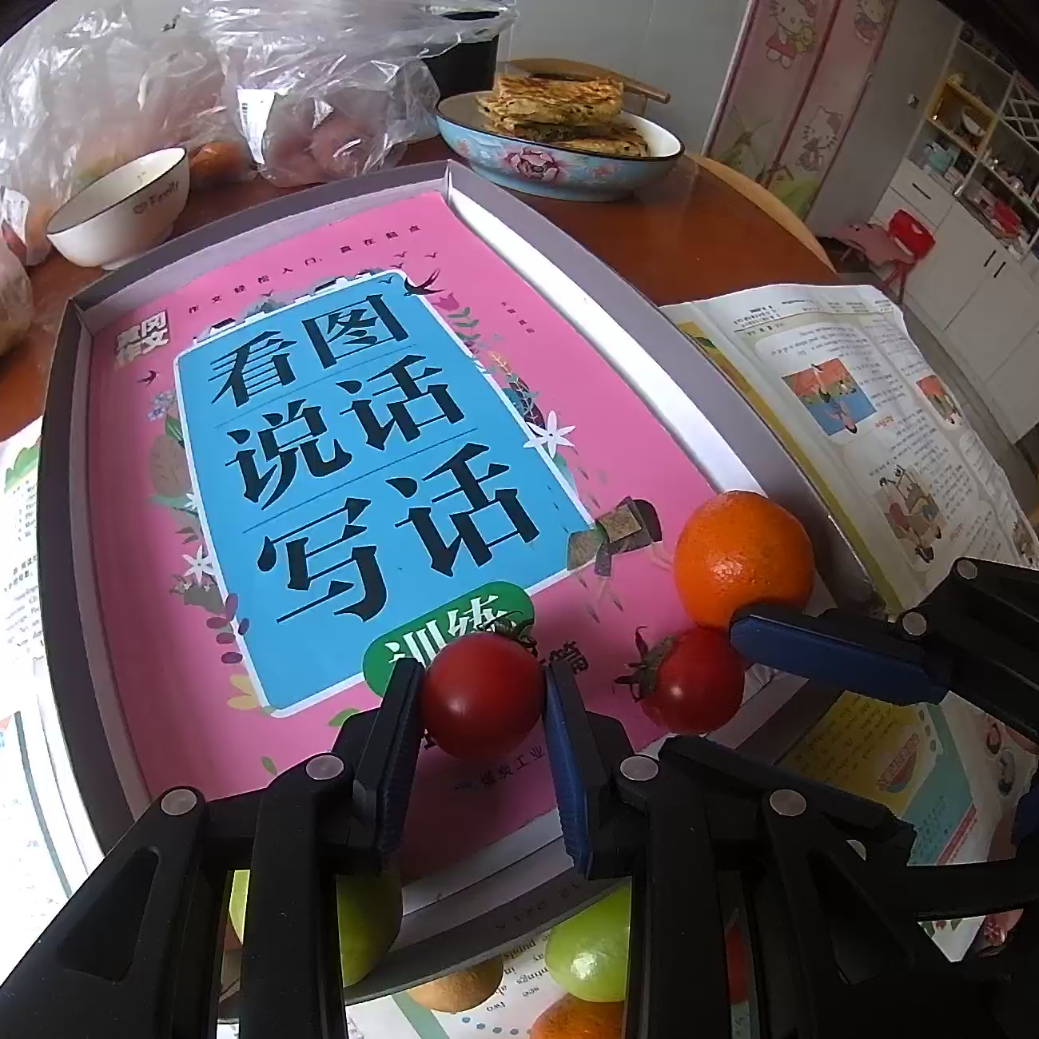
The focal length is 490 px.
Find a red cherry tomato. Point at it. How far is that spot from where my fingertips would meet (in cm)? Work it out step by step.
Where the fingertips would meet: at (487, 675), depth ~ 13.1 cm
Red cherry tomato: at (482, 686), depth ~ 10.5 cm
Forward = object depth - fingertip depth = 10.5 - 13.1 = -2.6 cm
Right of the fingertips ~ -0.1 cm
Down from the fingertips ~ -0.4 cm
Straight-line distance = sqrt(forward**2 + right**2 + down**2) = sqrt((-2.6)**2 + (-0.1)**2 + (-0.4)**2) = 2.6 cm
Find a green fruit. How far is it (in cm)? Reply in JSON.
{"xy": [584, 946], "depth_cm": 8.2}
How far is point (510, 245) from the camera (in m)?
0.212
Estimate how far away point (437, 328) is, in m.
0.188
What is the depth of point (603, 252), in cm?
24.5
